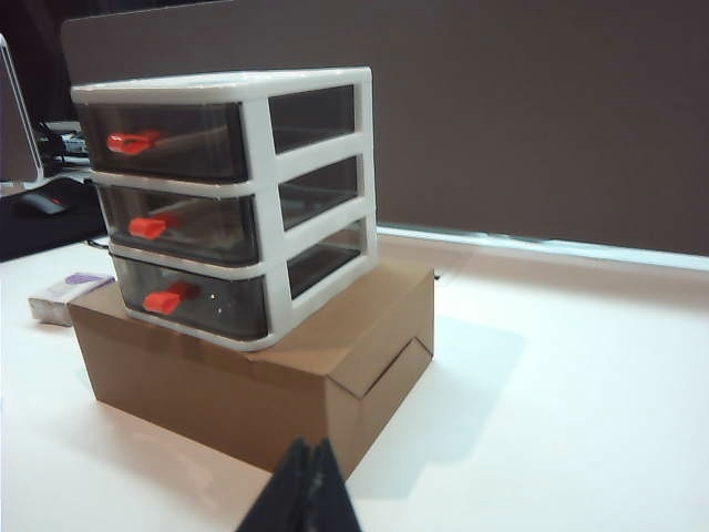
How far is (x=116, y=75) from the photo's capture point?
0.893 m

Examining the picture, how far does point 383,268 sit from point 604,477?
0.706 feet

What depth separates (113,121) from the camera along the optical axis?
0.976 ft

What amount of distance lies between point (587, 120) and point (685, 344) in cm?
26.8

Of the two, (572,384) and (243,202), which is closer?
(243,202)

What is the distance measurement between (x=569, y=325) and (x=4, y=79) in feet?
4.195

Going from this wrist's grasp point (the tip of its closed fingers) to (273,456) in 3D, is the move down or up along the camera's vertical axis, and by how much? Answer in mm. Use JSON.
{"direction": "down", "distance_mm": 89}

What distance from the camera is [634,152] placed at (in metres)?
0.570

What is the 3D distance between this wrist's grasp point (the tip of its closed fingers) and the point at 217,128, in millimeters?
214

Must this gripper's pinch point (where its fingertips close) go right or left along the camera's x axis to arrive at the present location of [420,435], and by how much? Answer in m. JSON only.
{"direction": "right", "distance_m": 0.052}

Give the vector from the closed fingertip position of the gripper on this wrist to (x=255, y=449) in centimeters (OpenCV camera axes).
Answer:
(-6.2, 8.7, 24.2)

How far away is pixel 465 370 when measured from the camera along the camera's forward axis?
440 mm

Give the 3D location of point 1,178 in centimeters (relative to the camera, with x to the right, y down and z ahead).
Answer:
(-88.3, -21.0, 124.1)

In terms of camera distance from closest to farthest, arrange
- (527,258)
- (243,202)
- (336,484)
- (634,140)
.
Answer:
(336,484), (243,202), (634,140), (527,258)

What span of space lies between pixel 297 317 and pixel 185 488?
0.438 feet

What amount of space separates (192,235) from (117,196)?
63 millimetres

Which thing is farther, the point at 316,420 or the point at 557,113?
the point at 557,113

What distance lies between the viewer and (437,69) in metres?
0.636

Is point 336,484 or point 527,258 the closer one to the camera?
point 336,484

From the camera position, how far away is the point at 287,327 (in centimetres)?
33.0

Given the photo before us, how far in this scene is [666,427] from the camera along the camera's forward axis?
0.364 m

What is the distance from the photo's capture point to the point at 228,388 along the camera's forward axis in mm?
329

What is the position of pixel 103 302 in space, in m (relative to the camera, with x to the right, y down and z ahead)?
(-0.198, 0.029, 0.390)

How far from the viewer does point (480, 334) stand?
49.4 centimetres

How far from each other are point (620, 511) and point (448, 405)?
135mm

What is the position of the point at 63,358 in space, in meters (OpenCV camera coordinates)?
(-0.289, 0.092, 0.493)

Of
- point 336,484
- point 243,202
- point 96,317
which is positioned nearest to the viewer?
point 336,484
